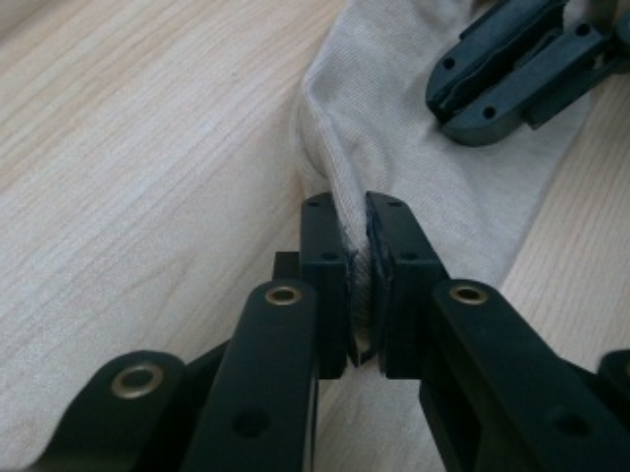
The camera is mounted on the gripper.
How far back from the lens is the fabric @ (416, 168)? 11.2 cm.
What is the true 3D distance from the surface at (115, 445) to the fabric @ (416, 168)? 9.0 cm.
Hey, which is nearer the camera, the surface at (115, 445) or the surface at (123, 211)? The surface at (115, 445).
